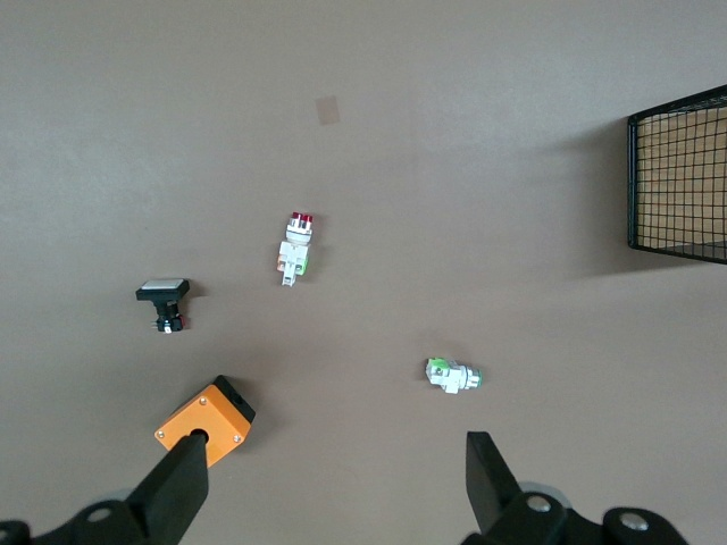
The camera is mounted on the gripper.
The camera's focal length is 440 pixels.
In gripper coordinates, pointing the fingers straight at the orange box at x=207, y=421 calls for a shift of 17 centimetres to the left and 13 centimetres down.
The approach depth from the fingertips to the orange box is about 32 centimetres.
